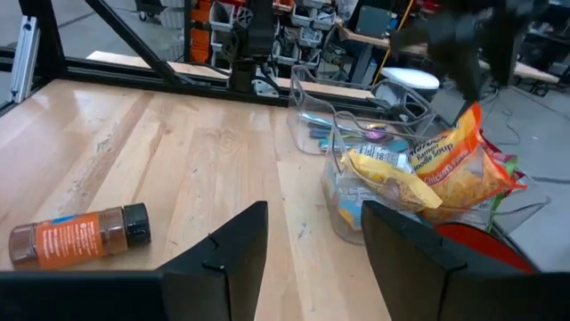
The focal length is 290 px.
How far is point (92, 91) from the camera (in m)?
0.540
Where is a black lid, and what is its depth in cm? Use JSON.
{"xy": [135, 215], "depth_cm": 28.5}
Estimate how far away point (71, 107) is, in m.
0.483
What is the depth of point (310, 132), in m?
0.569
